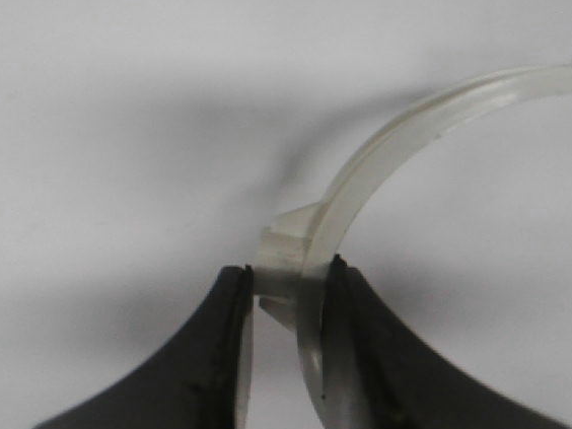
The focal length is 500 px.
The point at <332, 354> and the point at <3, 362>: which one is nearer to the camera?

the point at <332, 354>

The point at <208, 356> and the point at <563, 371>: which one is nearer to the camera?

the point at <208, 356>

The point at <462, 129> and the point at <305, 371>: which one is nearer to the camera?

the point at <305, 371>

Find the distance between the point at <208, 356> and the point at <305, 371>. Round it. Say it as you would aloud.

six centimetres

camera to the point at <377, 114> distance pls
Round it. Say it as you would aloud.

nineteen centimetres

Distance, the point at <563, 371> to the point at <3, 362>? Round it. Say it as you would aloud.

twenty-two centimetres

In the actual world, the point at <462, 129> is how far from the point at <332, 354>? Round it. Say it as you would aloud.

twelve centimetres

